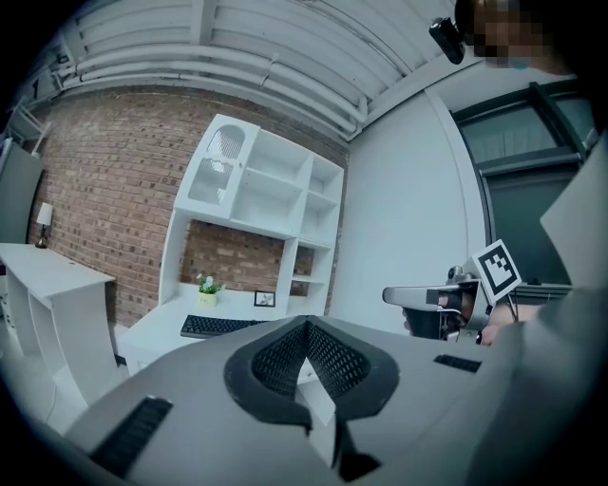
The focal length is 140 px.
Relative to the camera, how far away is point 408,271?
0.815 meters

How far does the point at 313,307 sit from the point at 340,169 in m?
1.107

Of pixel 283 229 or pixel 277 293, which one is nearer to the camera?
pixel 277 293

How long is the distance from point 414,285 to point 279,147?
1320 mm

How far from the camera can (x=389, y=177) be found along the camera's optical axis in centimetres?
105.2

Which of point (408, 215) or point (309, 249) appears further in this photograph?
point (309, 249)

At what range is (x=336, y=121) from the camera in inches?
44.48

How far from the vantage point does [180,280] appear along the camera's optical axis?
789mm

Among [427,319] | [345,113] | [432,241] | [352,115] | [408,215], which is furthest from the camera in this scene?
[345,113]

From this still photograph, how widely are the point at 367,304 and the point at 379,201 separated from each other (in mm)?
858

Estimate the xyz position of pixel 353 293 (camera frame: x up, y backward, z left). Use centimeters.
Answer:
(-44.5, -117.6, -43.2)

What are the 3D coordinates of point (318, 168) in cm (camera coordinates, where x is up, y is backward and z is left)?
(61.1, -108.7, -11.7)

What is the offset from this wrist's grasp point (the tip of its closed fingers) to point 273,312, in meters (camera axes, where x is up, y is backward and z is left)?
(-0.401, -0.755, 0.211)

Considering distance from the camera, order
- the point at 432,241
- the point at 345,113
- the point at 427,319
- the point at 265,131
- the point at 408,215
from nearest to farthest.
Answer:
1. the point at 427,319
2. the point at 432,241
3. the point at 265,131
4. the point at 408,215
5. the point at 345,113

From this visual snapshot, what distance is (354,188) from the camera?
1394mm

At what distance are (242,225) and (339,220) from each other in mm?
998

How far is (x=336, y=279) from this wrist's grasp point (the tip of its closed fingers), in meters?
1.353

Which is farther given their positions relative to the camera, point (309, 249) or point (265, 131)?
point (309, 249)

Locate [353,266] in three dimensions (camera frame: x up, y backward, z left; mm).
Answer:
(-209, -1241, -446)

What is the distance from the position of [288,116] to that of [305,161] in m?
0.741

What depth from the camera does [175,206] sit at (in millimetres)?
556

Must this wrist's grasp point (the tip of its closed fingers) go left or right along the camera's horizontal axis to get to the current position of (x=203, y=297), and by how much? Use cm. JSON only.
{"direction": "left", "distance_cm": 58.1}

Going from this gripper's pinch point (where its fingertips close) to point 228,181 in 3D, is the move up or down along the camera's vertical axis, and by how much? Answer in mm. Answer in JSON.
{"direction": "up", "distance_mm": 383}

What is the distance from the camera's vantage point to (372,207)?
117.1 cm

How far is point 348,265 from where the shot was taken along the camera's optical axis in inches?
51.16

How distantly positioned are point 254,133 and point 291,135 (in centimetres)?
62.6

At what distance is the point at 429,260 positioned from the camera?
71.0 cm
